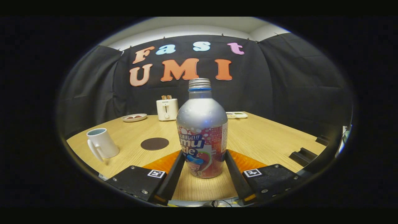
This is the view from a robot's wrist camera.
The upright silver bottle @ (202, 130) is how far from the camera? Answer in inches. I'd estimate 4.2 inches.
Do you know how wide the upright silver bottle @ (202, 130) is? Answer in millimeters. Something like 59 millimeters.
